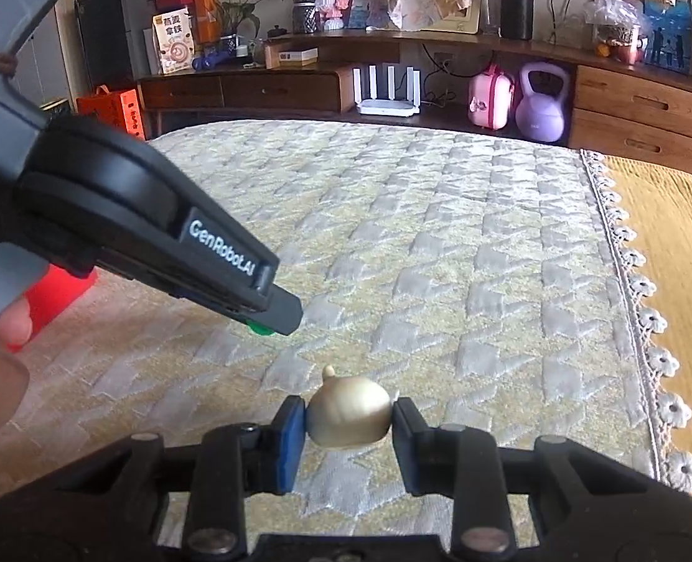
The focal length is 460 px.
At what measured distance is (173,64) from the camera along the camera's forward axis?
78.73 inches

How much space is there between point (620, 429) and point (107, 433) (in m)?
0.24

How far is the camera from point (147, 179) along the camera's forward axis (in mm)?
93

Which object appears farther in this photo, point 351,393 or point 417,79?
point 417,79

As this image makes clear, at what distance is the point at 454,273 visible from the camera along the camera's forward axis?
0.28 metres

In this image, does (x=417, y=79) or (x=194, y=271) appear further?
(x=417, y=79)

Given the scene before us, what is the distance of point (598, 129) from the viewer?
1267 mm

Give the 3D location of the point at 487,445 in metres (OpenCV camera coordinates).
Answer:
(0.029, 0.033, 0.087)

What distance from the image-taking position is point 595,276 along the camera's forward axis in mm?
268

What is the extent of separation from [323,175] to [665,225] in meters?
0.31

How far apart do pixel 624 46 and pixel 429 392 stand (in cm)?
154.3

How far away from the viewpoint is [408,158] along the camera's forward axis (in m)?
0.44

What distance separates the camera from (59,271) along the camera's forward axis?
264 mm

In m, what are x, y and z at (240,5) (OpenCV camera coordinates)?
(-0.510, -1.339, 1.922)

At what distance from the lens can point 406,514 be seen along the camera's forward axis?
0.15 meters

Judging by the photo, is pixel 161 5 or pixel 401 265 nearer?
pixel 401 265

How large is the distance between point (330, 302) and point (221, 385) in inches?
3.14

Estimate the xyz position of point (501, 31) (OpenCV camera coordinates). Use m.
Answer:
(0.568, -0.929, 1.470)

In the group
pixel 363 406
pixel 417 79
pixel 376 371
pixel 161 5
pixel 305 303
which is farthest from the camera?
pixel 161 5

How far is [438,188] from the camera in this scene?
0.38 metres

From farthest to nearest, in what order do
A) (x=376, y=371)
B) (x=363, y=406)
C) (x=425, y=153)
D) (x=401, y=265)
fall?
(x=425, y=153)
(x=401, y=265)
(x=376, y=371)
(x=363, y=406)

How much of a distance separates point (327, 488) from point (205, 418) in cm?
6.7

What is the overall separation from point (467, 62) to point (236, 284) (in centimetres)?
183.4
